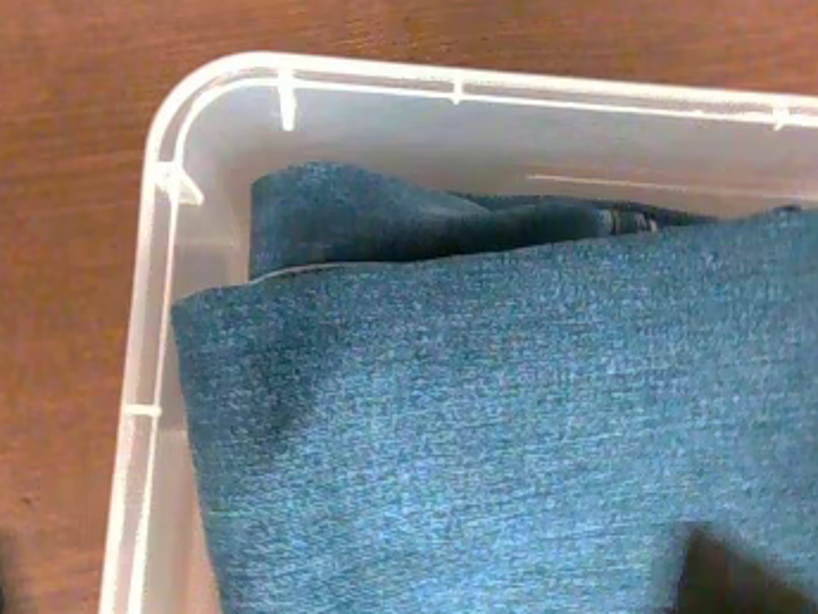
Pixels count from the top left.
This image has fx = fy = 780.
Input: Teleop check — nudging the hand 1.5 inches forward, would it still be short of the blue cloth at (474,412)? Yes or no?
Output: yes
Input: Does the container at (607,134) lie on the left-hand or right-hand side of the gripper?
Output: right
Input: Is the blue cloth at (474,412) on the gripper's line, within 1 inch? Yes or no?
Output: no
Input: How far to go forward till I'm level with the container? Use inches. A rough figure will do. Number only.
Output: 6
Input: up/down in my cam frame to face the container
Output: up
